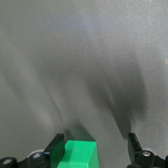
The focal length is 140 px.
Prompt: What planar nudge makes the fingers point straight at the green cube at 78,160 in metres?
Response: 0.015 m to the left and 0.001 m down

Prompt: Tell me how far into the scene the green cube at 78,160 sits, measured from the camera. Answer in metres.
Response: About 0.137 m

